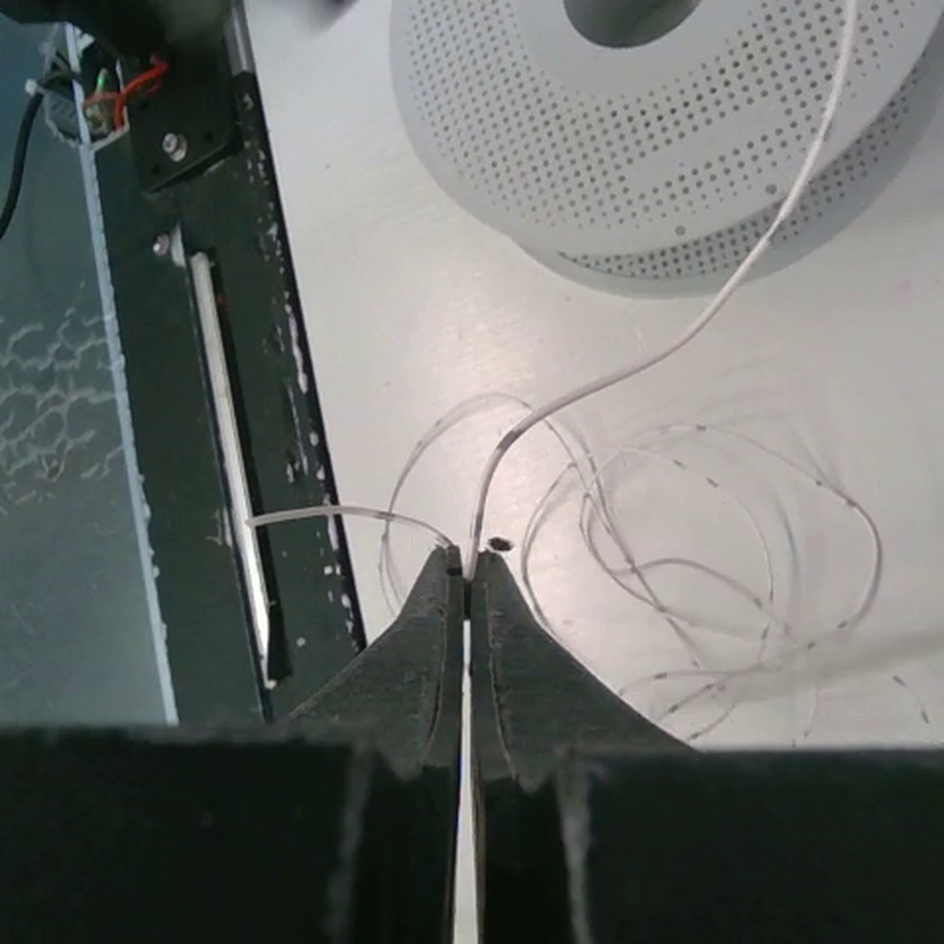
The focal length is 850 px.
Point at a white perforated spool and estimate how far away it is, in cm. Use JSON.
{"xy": [606, 148], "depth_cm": 28.8}
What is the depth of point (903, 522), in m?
0.300
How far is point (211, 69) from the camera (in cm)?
45.3
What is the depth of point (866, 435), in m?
0.308
